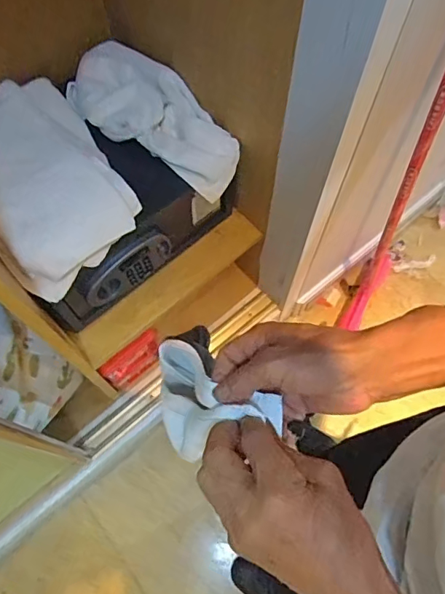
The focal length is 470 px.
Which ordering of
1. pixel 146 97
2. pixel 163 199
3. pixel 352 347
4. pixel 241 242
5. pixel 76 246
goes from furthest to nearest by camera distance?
1. pixel 241 242
2. pixel 163 199
3. pixel 146 97
4. pixel 76 246
5. pixel 352 347

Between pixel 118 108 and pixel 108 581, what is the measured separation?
0.997 metres

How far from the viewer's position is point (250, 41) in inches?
28.06

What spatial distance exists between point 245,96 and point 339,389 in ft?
2.060

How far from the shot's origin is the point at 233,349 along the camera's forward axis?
0.381 m

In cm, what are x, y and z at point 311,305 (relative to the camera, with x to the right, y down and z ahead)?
(24.4, 2.2, 133.7)

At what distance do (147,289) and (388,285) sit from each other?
2.415 ft

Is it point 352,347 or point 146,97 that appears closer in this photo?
point 352,347

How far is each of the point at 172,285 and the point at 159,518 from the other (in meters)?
0.553

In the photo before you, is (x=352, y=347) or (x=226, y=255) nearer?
(x=352, y=347)

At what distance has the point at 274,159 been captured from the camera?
91.2 centimetres

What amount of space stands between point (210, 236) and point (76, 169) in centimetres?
36.4

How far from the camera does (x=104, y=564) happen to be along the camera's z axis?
106.9 centimetres

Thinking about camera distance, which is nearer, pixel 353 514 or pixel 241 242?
pixel 353 514

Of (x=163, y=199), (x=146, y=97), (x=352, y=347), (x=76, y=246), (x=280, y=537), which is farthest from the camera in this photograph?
(x=163, y=199)

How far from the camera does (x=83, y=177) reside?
0.711m

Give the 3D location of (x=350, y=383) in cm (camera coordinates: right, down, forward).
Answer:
(8.5, 5.7, 32.5)

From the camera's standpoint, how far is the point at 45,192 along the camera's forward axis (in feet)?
2.276

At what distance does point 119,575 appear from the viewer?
1064 mm

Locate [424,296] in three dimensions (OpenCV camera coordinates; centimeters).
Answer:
(57.5, -0.3, 140.1)

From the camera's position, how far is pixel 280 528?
269mm

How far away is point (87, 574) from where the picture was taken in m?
1.061

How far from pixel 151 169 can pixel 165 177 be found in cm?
3.0
